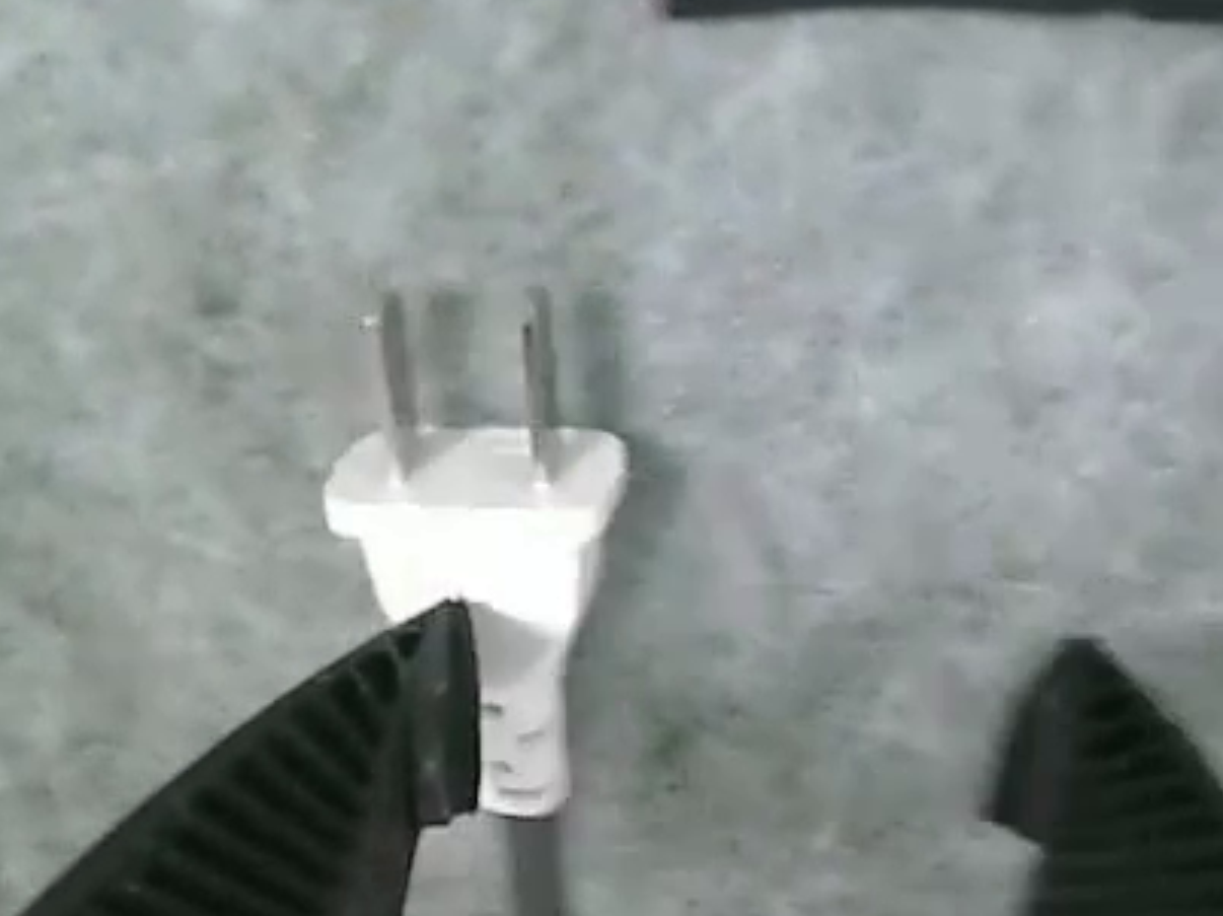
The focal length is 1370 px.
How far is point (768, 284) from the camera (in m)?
0.114
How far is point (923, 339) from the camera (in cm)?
11.6
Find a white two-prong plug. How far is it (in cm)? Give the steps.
Position in the image: (482, 515)
Edge pixels: (330, 518), (596, 567)
Size in pixels = sqrt((596 - 330)**2 + (567 - 518)**2) = 270 px
Real size ~ 2.4 cm
Distance = focal length * real size / size in pixels = 1370 * 2.4 / 270 = 12.2 cm
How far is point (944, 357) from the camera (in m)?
0.116
